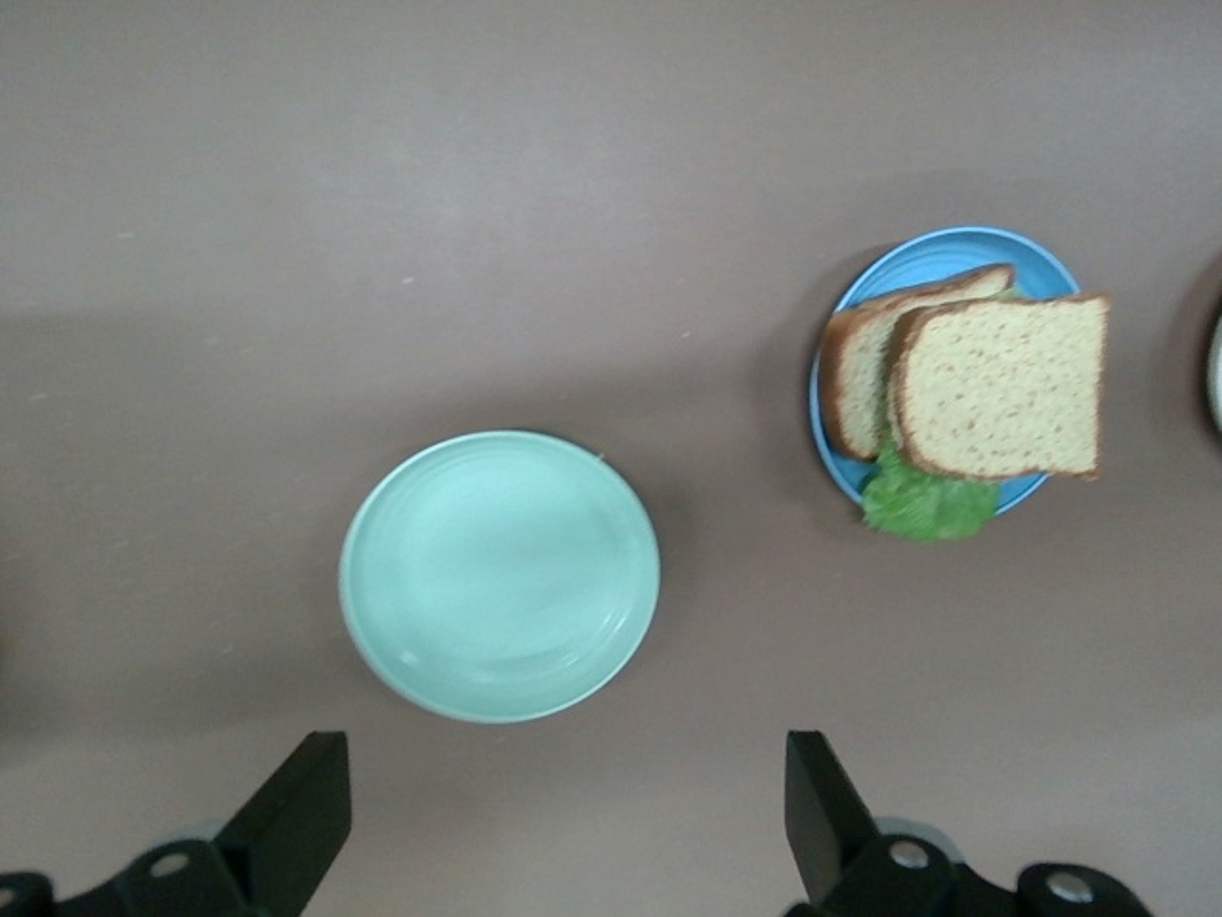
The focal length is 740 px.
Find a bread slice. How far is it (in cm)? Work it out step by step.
Pixel: (995, 390)
Edges: (998, 300), (998, 478)
Size in the image = 478 - 300 = 178 px
Real size ≈ 10.5 cm
Depth = focal length × real size / size in the image = 740 × 10.5 / 178 = 43.7 cm
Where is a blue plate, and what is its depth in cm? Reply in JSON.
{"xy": [957, 249], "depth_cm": 47.4}
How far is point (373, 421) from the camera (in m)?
0.460
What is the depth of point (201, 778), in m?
0.503
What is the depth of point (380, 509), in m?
0.461
